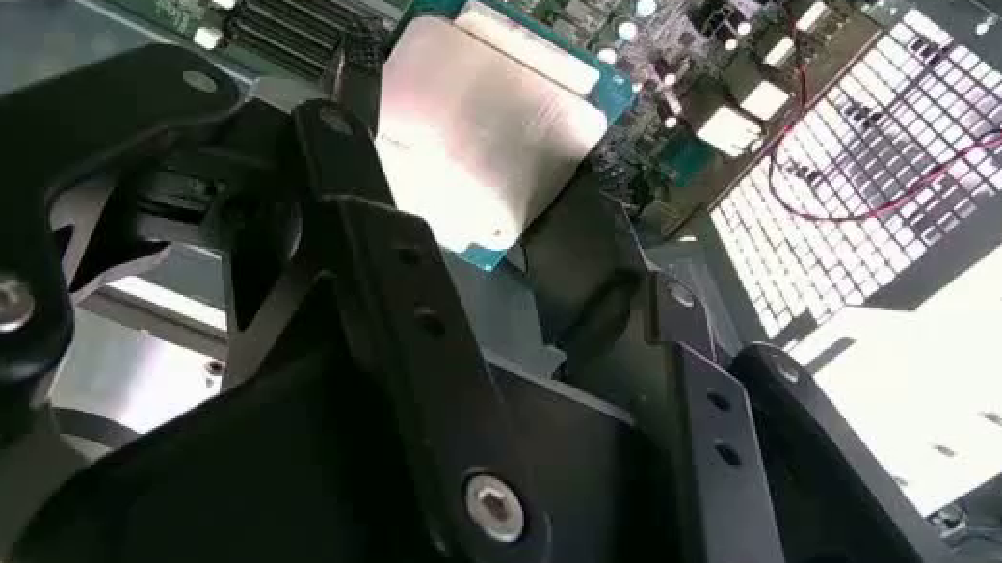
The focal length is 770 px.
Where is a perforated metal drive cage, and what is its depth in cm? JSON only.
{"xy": [922, 99], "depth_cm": 25.9}
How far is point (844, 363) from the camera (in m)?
0.248
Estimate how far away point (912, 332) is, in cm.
23.3
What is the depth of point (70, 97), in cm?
9.1
